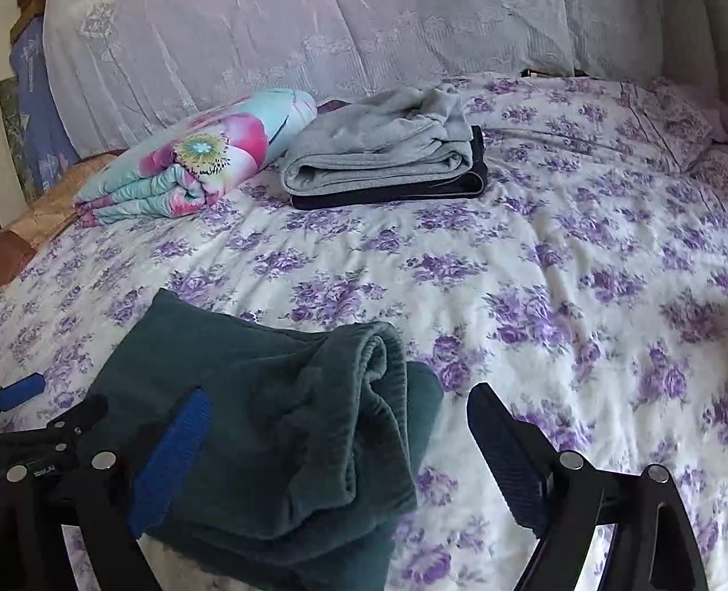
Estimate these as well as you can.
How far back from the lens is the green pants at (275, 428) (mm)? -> It's about 157 mm away.
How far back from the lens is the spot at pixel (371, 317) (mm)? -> It's about 249 mm away.
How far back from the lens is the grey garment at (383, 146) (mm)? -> It's about 376 mm away.
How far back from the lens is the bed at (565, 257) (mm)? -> It's about 274 mm away.
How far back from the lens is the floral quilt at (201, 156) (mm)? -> It's about 432 mm away.
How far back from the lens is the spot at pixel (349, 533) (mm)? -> It's about 110 mm away.
